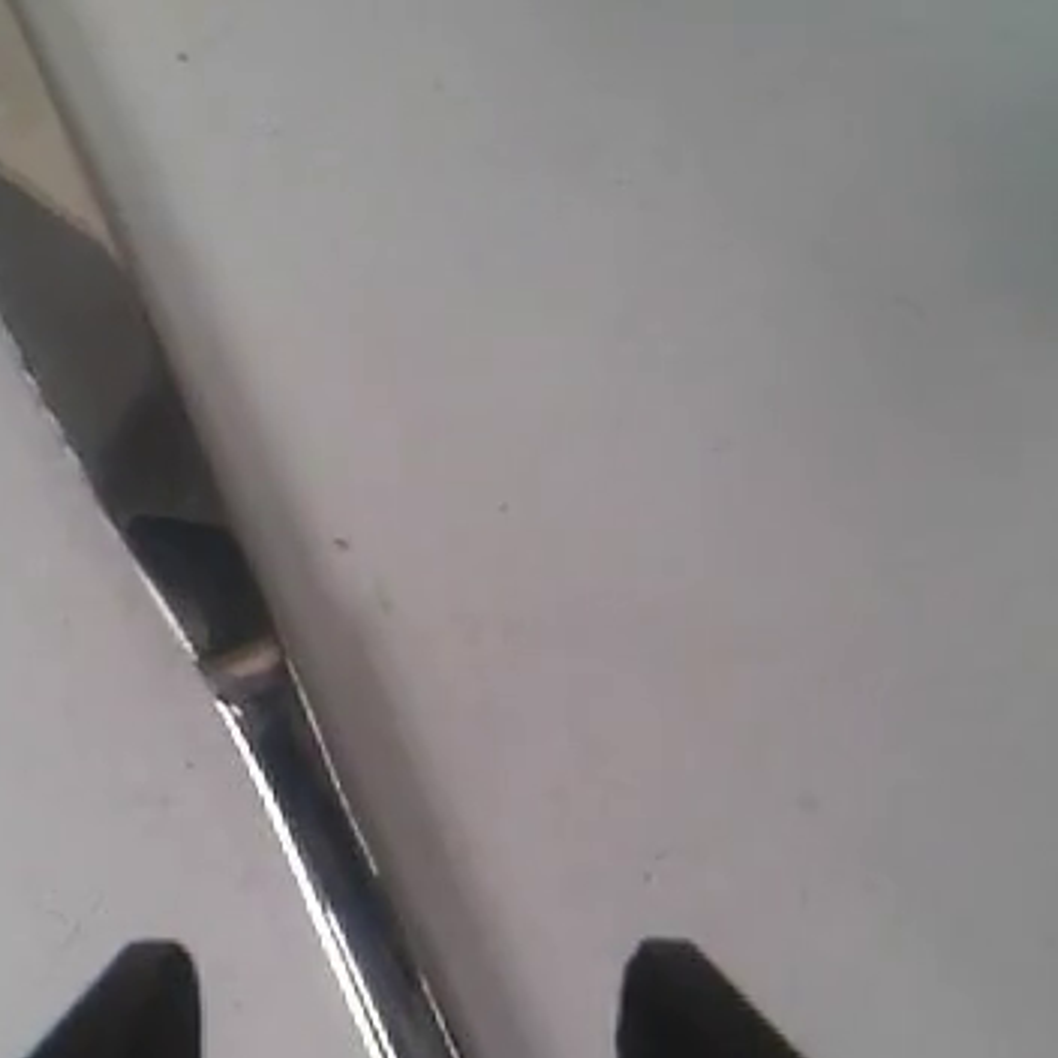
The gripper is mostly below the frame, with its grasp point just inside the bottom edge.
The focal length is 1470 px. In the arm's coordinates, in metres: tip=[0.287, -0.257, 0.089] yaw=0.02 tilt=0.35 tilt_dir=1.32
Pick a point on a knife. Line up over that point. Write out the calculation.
Knife: at (190, 572)
Going straight down, the gripper lands at: (357, 900)
Offset right in the image ~ -0.021 m
Offset up in the image ~ 0.040 m
Image right, in the arm's axes = (cos(yaw), sin(yaw)) = (cos(0.02), sin(0.02)) = (1.000, 0.020)
Image up, in the arm's axes = (-sin(yaw), cos(yaw)) = (-0.020, 1.000)
Move = offset right * image right + offset up * image up = -0.021 * (1.000, 0.020) + 0.040 * (-0.020, 1.000) = (-0.022, 0.040) m
Target = tip + move = (0.287, -0.257) + (-0.022, 0.040) = (0.265, -0.217) m
Length of the move = sqrt((-0.022)**2 + 0.040**2) = 0.046 m
Lined up before moving (within 0.02 m)? 0.046 >= 0.02, so no
